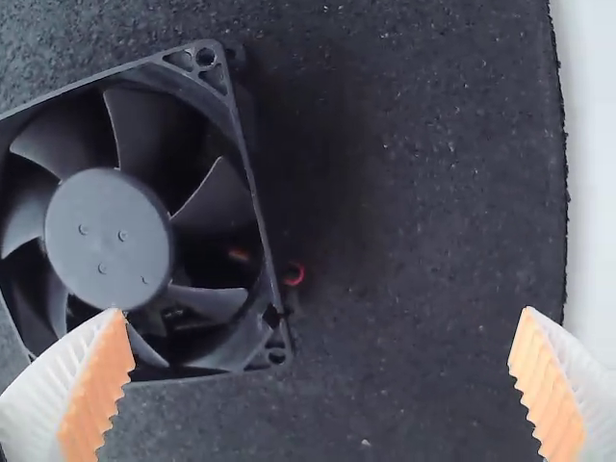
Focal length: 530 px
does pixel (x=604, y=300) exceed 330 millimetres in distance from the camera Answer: No
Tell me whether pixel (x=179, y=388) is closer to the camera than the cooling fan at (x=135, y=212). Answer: No
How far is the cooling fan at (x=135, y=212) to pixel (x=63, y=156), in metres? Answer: Straight-line distance, the cooling fan at (x=135, y=212) to pixel (x=63, y=156): 0.028 metres.
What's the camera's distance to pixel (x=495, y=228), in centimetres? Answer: Relative to the camera, pixel (x=495, y=228) sits at a depth of 16.2 centimetres.
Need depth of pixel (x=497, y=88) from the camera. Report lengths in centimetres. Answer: Relative to the camera, pixel (x=497, y=88) sits at a depth of 14.5 centimetres.
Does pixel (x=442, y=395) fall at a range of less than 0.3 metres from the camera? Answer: Yes
